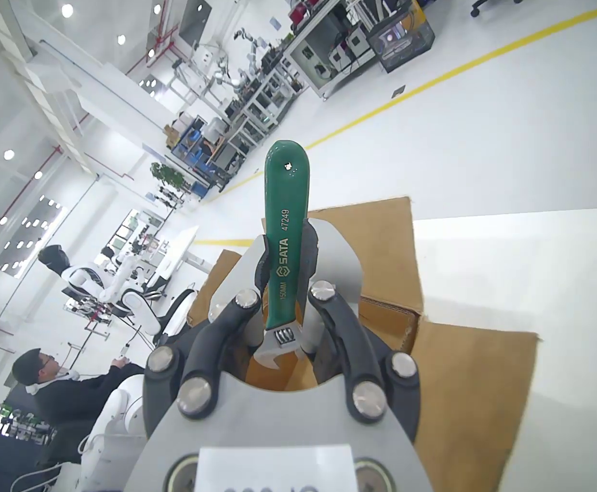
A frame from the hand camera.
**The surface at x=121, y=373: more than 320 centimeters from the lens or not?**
no

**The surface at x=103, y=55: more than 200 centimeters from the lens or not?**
yes

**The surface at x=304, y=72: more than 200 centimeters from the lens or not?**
yes

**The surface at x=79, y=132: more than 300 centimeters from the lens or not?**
yes

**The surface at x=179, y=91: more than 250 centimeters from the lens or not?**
yes

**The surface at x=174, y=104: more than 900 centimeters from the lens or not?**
no

